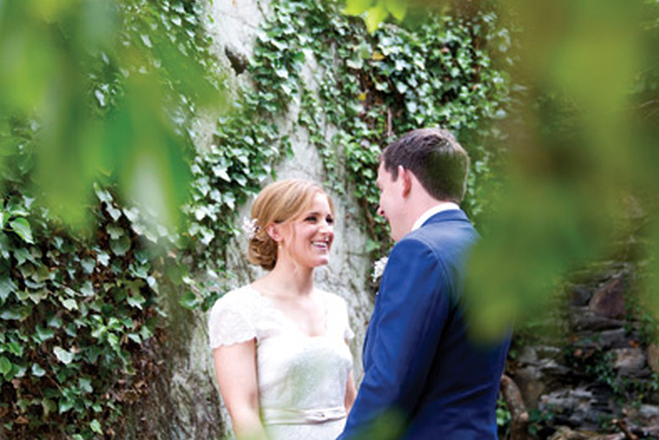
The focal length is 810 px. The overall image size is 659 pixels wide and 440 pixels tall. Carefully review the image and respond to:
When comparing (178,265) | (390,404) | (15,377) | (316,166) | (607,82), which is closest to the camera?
(607,82)

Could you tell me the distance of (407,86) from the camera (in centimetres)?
540

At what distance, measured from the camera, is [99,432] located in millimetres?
3495

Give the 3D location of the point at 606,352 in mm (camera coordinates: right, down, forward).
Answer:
(2105, 1012, 6372)

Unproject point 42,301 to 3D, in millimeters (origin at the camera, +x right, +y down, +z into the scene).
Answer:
(-1241, 354, 3424)

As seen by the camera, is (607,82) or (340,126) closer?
(607,82)

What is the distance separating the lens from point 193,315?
396cm

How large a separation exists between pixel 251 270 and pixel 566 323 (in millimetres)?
3930

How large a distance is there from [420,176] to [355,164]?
11.0 ft

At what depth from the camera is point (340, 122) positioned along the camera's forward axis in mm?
5017

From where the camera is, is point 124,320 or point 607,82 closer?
point 607,82

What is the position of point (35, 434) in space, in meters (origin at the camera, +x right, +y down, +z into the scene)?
(-1.24, 0.90, 3.33)

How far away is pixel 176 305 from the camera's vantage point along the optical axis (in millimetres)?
3936

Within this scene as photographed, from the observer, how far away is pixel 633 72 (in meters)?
0.31

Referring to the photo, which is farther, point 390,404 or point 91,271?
point 91,271

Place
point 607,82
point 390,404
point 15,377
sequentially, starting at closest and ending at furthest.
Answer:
point 607,82 → point 390,404 → point 15,377

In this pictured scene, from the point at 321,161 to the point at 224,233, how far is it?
1001 mm

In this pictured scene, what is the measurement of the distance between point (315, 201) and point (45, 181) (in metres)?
2.32

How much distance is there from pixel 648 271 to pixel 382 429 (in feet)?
1.41

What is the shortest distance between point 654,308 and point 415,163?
1.42 m

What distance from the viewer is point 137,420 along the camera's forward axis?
369 cm

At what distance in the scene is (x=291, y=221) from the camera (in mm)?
2681

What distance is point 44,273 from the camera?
3.36m
